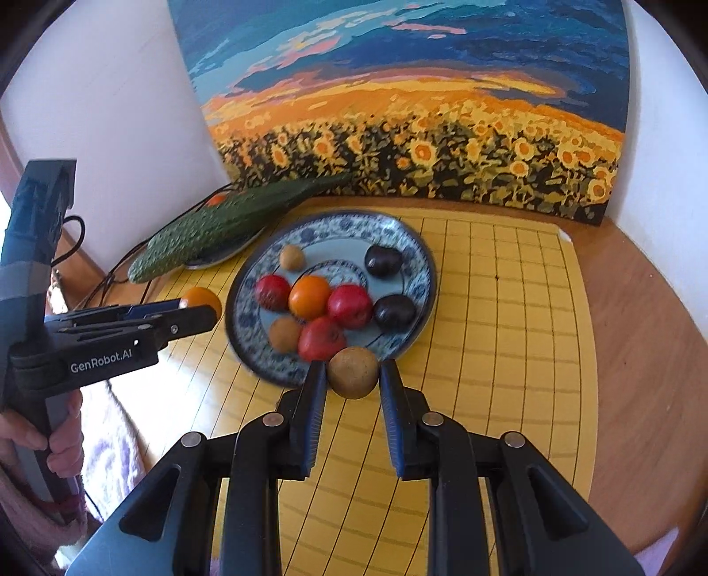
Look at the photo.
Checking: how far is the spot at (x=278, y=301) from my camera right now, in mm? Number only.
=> 203
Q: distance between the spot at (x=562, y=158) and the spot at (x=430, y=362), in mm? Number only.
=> 235
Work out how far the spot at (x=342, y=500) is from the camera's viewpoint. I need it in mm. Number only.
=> 133
